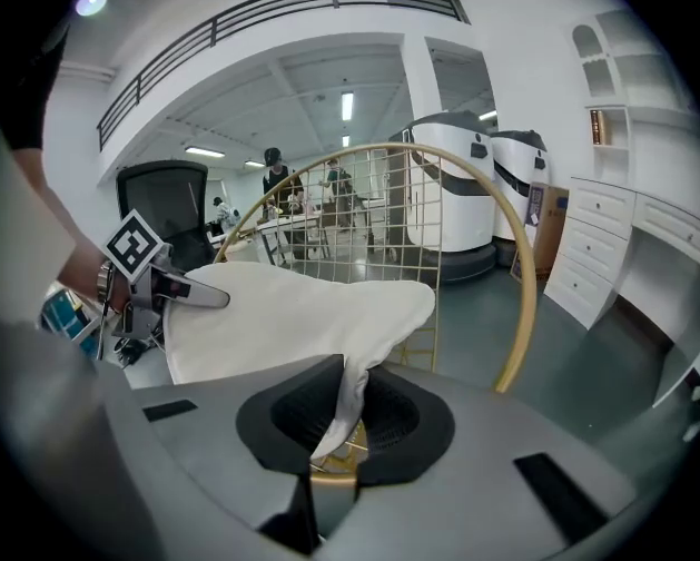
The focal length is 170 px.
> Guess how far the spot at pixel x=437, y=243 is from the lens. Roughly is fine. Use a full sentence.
The camera depth at the spot at pixel x=437, y=243 is 92 cm.
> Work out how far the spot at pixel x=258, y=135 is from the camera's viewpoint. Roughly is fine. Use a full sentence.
The distance between the camera and the spot at pixel x=258, y=135 comes out to 306 cm.
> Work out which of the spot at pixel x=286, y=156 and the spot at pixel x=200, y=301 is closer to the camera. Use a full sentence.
For the spot at pixel x=286, y=156 versus the spot at pixel x=200, y=301, closer to the camera is the spot at pixel x=200, y=301.
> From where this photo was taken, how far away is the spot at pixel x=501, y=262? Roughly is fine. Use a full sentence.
In camera coordinates, the spot at pixel x=501, y=262 has a depth of 102 cm.
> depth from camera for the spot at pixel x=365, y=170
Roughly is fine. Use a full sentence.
The spot at pixel x=365, y=170 appears at a camera distance of 527 cm.
